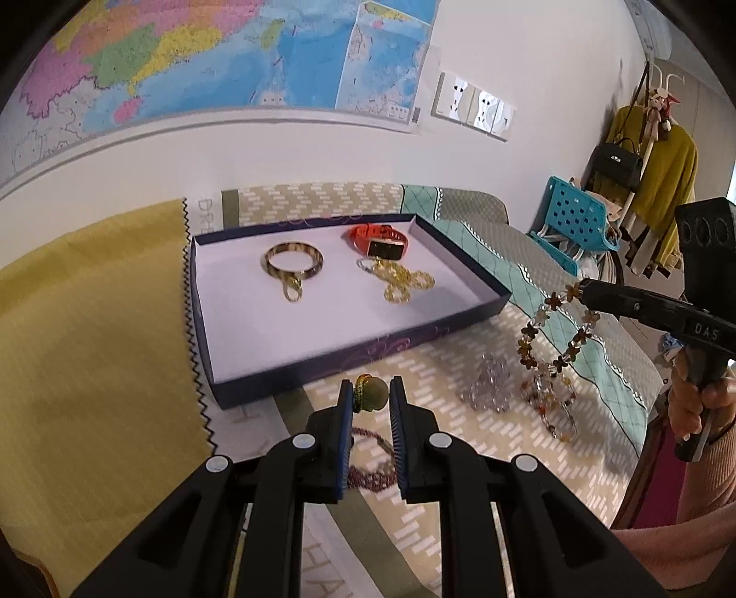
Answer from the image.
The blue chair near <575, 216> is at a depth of 0.675 meters.
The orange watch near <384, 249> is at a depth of 0.317 meters.
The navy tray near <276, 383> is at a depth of 0.173 meters.
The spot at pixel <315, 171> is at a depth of 0.364 meters.
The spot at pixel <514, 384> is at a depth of 0.230 meters.
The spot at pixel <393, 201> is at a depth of 0.449 meters.
